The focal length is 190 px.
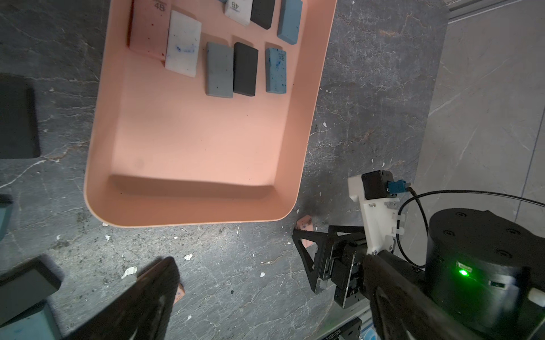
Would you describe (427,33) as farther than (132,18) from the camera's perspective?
Yes

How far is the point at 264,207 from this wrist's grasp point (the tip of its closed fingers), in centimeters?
12.8

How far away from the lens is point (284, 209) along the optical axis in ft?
0.726

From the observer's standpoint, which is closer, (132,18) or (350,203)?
(132,18)

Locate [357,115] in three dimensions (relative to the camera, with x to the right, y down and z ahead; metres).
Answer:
(0.148, -0.077, 0.330)

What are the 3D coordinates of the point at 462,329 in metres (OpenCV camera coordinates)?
(0.056, 0.046, 0.056)

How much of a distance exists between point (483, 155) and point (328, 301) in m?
0.479

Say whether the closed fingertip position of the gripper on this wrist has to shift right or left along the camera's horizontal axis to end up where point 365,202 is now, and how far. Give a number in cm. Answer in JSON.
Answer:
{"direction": "right", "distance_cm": 10.3}

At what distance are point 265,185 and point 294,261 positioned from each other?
137 mm

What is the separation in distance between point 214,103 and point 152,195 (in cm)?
10.0

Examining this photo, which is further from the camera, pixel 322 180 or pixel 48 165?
pixel 322 180

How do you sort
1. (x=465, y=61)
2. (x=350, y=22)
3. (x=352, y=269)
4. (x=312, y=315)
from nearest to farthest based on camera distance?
(x=352, y=269), (x=350, y=22), (x=312, y=315), (x=465, y=61)

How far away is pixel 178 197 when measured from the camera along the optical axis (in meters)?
0.189

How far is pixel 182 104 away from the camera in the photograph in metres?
0.177

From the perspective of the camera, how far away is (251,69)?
196 mm

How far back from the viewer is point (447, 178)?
0.495 m

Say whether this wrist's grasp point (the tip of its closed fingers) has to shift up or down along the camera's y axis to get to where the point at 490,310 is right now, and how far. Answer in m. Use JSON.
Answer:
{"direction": "down", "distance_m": 0.042}

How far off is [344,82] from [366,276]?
27.5 cm

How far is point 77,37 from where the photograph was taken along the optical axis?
0.137 meters

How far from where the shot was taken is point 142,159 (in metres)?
0.168

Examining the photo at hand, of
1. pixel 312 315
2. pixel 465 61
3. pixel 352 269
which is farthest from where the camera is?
pixel 465 61

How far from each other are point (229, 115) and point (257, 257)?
0.178m

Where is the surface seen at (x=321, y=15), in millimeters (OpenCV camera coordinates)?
(57, -160, 220)

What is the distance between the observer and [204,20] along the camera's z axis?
17.7cm

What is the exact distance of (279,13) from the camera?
0.705 feet

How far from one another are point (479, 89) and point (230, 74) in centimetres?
61.2

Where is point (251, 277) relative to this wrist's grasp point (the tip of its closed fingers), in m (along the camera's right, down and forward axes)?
(-0.028, 0.094, 0.161)
